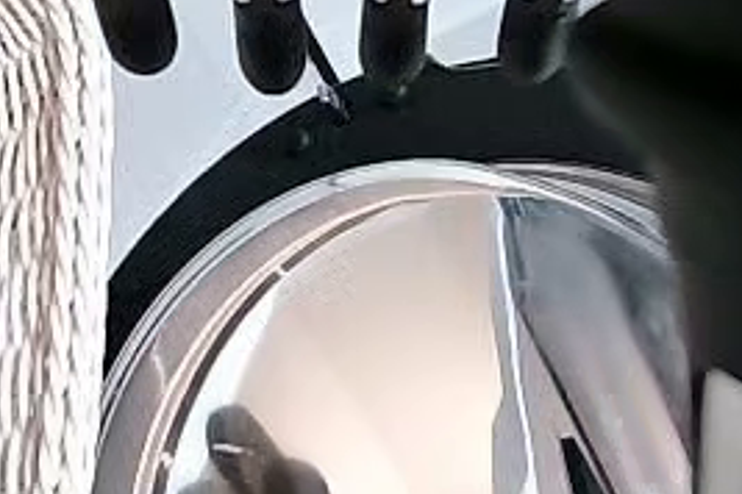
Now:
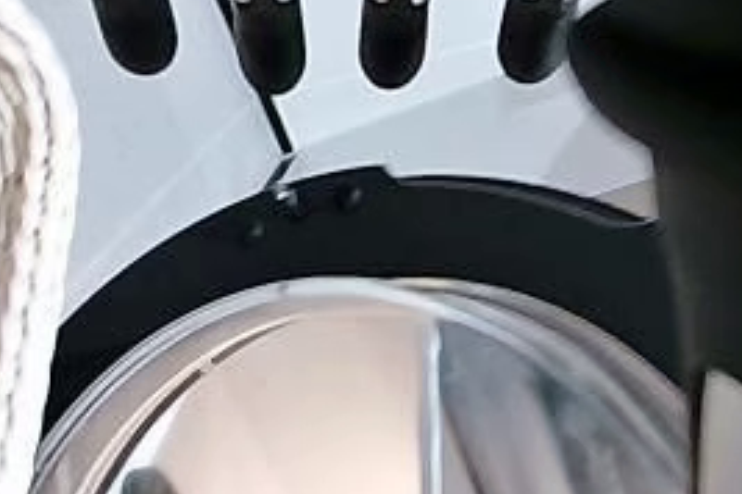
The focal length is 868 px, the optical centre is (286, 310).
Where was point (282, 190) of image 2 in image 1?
[327, 93]
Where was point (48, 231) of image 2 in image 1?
[87, 137]
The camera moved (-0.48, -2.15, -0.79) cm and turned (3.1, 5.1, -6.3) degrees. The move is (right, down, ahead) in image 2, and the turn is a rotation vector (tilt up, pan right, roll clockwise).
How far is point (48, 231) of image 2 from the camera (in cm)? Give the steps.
In image 1: (87, 137)
Lens distortion: small
Corrected for the turn = (87, 137) rotated by (-3.1, -5.1, 6.3) degrees = (24, 157)
Parallax in y = 157 - 231 = -74 px
Pixels from centre = 157 - 310 = -153 px
Depth = (focal length × move down - pixels from centre × move ahead) / parallax = (868 × (-2.15) - (-153) × (-0.79)) / (-74) = (-1866.2 - 120.87) / (-74) = -1987.07 / (-74) = 26.9 cm
